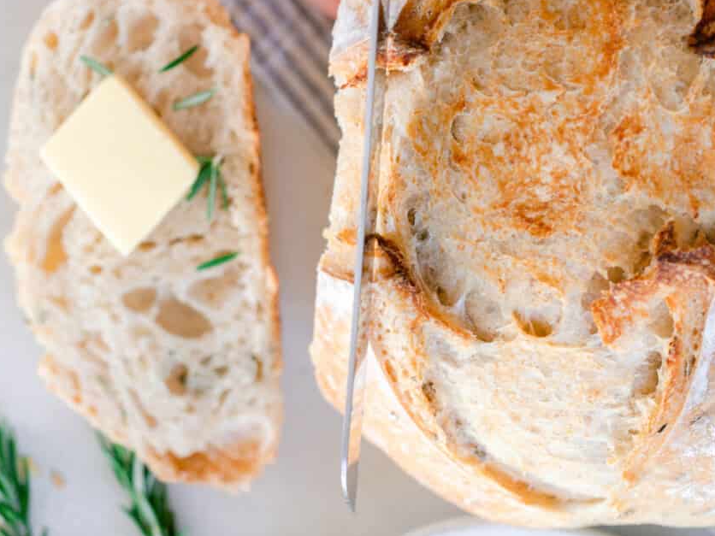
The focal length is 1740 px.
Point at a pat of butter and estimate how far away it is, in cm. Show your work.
Position in the image: (120, 162)
Opposite edges: (90, 93), (150, 231)
Size in pixels = sqrt((150 - 90)^2 + (231 - 93)^2) = 150 px
Physical size ≈ 4.7 cm
Depth = focal length * physical size / size in pixels = 1740 * 4.7 / 150 = 54.5 cm
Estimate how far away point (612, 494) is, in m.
0.460
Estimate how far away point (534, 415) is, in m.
0.455
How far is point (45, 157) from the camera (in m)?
0.553
